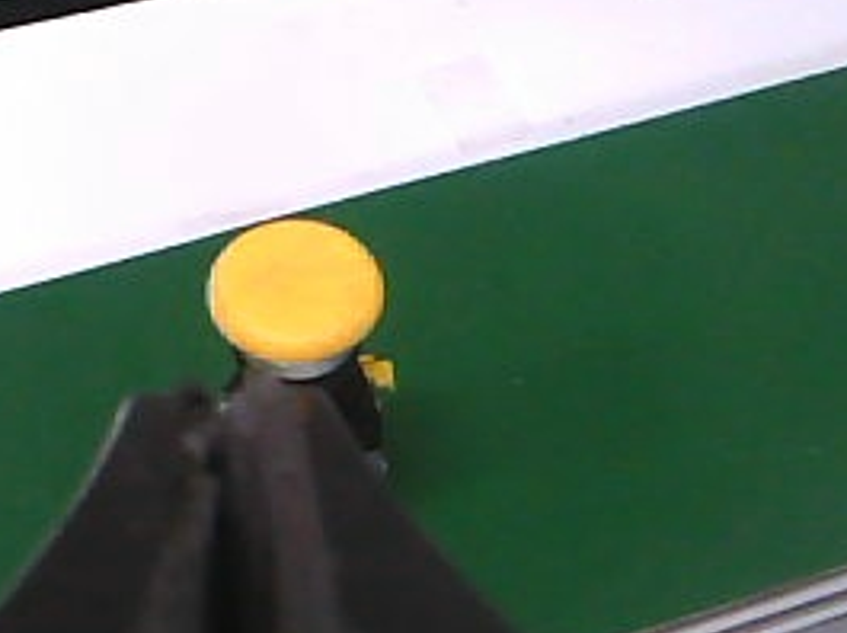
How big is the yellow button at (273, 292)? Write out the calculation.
Actual span ≈ 3.5 cm
Opposite edges: (209, 292), (381, 292)
Apparent span = 381 - 209 = 172 px
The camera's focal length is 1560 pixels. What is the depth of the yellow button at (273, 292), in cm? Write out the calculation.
Distance = focal length × actual span / apparent span = 1560 × 3.5 / 172 = 31.7 cm
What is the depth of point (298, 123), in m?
0.573
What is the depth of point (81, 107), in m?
0.585
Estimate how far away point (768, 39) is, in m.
0.593
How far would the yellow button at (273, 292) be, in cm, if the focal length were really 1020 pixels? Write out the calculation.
Distance = focal length × actual span / apparent span = 1020 × 3.5 / 172 = 20.8 cm
